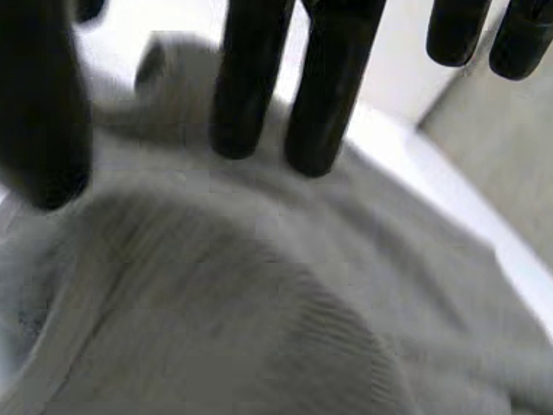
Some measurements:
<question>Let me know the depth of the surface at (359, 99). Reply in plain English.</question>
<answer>The surface at (359, 99) is at a depth of 0.89 metres.</answer>
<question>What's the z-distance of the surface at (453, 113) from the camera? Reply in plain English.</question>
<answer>The picture puts the surface at (453, 113) at a depth of 0.92 metres.</answer>
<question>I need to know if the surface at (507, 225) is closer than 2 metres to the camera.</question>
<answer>Yes</answer>
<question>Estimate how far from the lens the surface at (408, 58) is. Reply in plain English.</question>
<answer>Measured from the camera, the surface at (408, 58) is 0.87 metres away.</answer>
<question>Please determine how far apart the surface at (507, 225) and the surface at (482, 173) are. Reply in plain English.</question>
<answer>The straight-line distance between the surface at (507, 225) and the surface at (482, 173) is 0.10 metres.</answer>
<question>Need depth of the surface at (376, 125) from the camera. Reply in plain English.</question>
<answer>The surface at (376, 125) sits 0.80 metres from the camera.</answer>
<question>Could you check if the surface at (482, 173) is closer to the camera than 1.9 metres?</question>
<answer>Yes</answer>
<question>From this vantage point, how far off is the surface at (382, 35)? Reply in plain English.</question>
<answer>In camera coordinates, the surface at (382, 35) has a depth of 0.84 metres.</answer>
